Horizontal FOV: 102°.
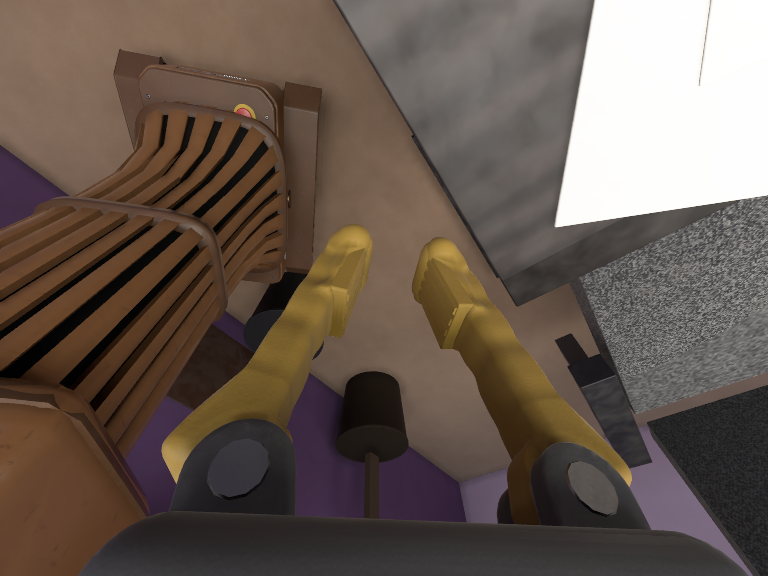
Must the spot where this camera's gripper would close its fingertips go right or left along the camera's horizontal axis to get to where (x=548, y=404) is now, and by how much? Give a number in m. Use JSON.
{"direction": "right", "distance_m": 0.036}

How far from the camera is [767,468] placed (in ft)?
2.221

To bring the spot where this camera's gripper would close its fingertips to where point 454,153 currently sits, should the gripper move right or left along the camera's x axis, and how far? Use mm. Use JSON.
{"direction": "right", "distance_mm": 43}

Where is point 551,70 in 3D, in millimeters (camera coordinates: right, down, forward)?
(98, -127, 183)

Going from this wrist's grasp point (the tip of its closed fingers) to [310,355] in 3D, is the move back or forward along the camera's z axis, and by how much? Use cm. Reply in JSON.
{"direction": "back", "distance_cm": 4.9}

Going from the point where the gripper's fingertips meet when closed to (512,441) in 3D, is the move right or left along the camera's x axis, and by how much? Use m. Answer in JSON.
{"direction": "right", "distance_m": 0.029}

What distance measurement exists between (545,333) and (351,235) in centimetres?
151.5

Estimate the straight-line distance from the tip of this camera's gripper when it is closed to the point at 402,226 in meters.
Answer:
0.976

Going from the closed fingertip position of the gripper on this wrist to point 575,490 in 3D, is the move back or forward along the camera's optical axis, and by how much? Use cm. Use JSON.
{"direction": "back", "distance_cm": 7.8}

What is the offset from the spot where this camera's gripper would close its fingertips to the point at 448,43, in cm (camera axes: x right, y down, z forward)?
(3.2, -12.5, 4.0)

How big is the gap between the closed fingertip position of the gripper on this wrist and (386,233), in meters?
0.984

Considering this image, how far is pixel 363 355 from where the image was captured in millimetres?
1476

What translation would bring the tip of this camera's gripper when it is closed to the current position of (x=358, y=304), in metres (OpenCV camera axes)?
(-0.109, 0.080, 1.156)

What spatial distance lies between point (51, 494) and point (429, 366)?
1.415 meters

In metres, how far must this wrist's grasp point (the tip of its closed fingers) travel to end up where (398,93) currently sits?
0.118

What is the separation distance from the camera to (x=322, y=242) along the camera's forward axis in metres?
1.118

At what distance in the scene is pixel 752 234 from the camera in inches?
19.75

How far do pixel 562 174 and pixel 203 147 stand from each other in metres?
0.710

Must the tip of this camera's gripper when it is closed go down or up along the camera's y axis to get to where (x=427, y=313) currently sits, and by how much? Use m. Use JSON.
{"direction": "down", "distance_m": 0.022}

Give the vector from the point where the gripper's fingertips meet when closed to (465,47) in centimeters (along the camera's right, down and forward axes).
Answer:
(4.2, -12.4, 4.1)
